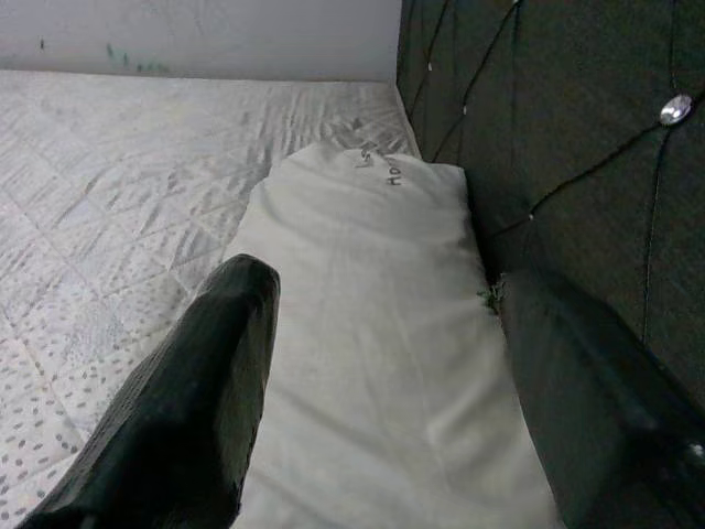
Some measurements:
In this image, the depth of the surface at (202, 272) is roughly 646 mm.
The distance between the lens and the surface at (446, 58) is 736 mm.
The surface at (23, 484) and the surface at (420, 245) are 427 mm apart.
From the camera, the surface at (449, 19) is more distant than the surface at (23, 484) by 308 mm.
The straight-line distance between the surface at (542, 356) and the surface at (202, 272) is 619 mm.
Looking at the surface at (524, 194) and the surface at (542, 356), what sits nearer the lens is the surface at (542, 356).
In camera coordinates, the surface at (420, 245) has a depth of 450 mm.
